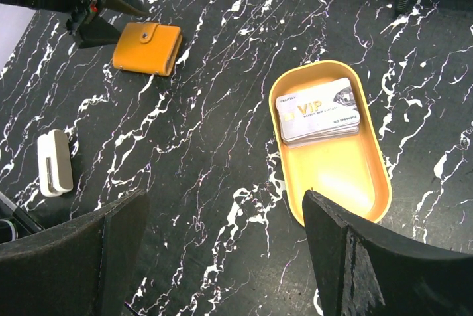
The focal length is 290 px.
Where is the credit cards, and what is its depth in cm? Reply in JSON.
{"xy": [319, 109], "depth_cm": 32.9}
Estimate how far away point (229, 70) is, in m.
0.411
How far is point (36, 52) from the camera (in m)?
0.552
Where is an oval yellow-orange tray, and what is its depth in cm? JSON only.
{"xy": [381, 166], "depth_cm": 29.0}
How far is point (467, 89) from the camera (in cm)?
31.4
